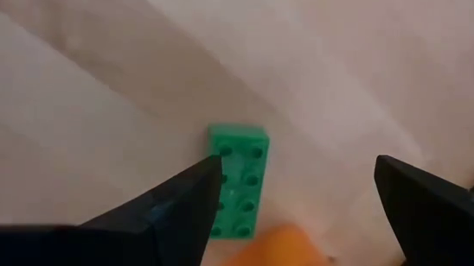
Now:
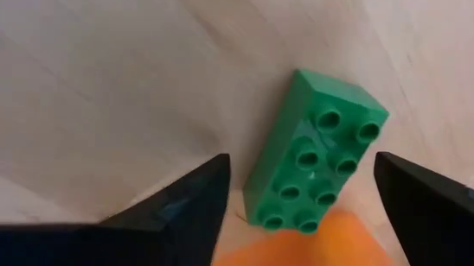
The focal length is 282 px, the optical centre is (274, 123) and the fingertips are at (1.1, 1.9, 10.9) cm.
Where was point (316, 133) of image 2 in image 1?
[222, 159]
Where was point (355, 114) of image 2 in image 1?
[243, 144]
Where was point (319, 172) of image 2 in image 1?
[235, 188]
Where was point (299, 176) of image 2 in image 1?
[223, 194]
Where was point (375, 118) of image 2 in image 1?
[258, 144]
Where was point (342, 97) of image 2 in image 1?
[233, 134]
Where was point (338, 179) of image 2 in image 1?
[253, 191]
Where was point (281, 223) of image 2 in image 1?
[220, 231]
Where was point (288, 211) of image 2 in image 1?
[224, 221]
